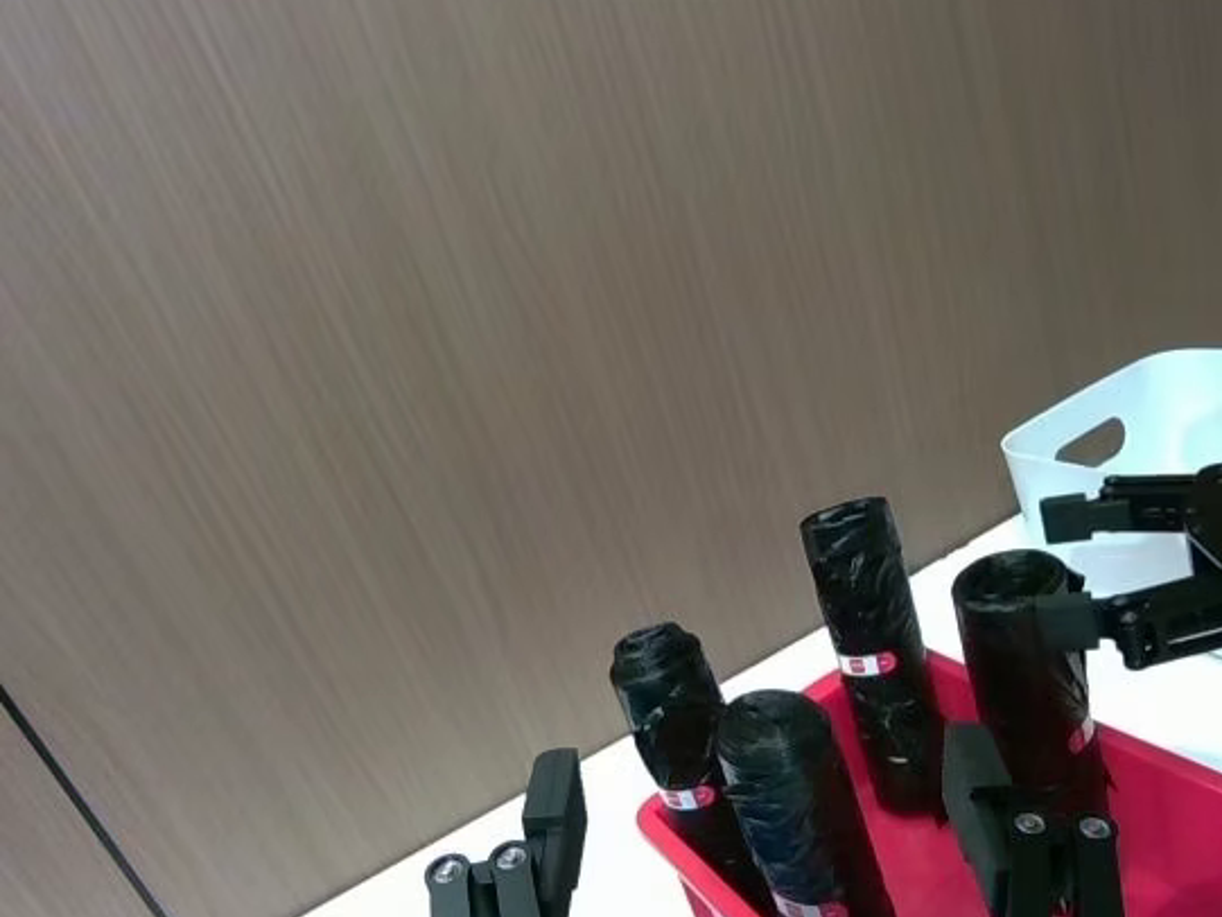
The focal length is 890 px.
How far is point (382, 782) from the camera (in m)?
0.53
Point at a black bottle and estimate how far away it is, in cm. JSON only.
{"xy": [850, 540], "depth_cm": 42.4}
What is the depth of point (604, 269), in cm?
54.5
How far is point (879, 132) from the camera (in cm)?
61.0
